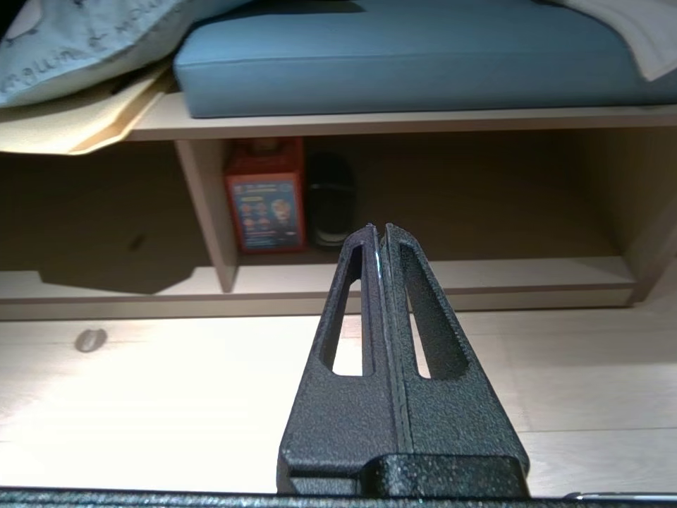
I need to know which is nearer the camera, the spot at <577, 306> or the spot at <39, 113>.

the spot at <39, 113>

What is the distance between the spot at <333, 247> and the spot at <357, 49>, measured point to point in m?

0.415 m

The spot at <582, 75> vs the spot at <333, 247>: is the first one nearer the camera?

yes

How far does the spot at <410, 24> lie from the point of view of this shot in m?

0.632 m

